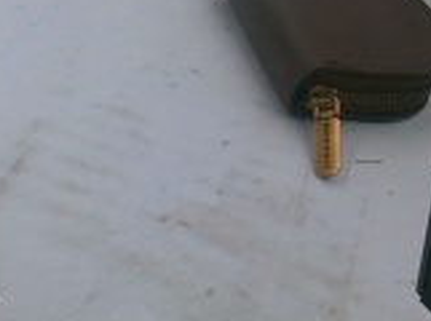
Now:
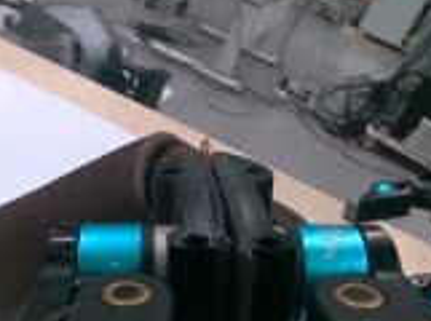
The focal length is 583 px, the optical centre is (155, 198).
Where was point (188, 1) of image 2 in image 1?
out of view
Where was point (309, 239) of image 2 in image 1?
on the gripper
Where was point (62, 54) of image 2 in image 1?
out of view
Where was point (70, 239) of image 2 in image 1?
on the gripper
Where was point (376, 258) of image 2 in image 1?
on the gripper
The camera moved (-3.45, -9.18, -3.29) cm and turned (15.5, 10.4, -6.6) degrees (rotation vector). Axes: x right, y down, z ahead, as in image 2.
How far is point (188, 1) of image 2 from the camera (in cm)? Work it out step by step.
Same point in image 1: out of view, so can't triangulate
Depth by eye ≈ 351.0 cm
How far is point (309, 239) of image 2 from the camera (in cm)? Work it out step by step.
Same point in image 1: it moves with the camera, so can't triangulate
Depth by eye ≈ 9.0 cm
